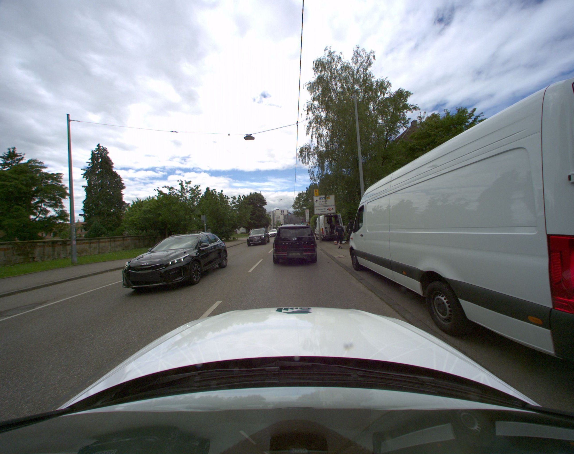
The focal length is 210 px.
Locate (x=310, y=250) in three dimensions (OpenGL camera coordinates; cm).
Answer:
(76, -97, -853)

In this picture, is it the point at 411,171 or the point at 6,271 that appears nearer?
the point at 411,171

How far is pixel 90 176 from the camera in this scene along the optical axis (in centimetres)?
4121

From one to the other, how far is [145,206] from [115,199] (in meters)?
28.3

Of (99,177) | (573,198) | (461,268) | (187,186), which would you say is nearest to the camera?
(573,198)

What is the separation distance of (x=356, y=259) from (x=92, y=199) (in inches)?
2091

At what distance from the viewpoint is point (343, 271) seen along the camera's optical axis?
7.15m

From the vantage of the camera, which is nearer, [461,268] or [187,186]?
[461,268]

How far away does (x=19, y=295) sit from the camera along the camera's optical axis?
6472 mm

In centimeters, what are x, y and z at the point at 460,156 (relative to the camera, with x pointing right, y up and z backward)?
(202, 81, -257)

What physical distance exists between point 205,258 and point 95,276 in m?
6.04

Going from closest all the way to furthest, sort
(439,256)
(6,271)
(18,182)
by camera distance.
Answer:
1. (439,256)
2. (6,271)
3. (18,182)

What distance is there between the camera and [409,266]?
369 cm

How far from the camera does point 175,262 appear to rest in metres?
6.00

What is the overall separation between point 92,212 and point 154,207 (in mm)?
30600

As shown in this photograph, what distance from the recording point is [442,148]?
2.94 m

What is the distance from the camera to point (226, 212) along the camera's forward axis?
2934 cm

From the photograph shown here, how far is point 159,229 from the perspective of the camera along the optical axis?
26.5 m

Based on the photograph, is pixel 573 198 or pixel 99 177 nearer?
pixel 573 198

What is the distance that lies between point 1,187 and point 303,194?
182 ft

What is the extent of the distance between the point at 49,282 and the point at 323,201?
1800 cm

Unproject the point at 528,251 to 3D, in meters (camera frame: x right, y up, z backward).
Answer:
(2.00, -0.21, -1.81)

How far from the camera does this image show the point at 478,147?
2340 mm
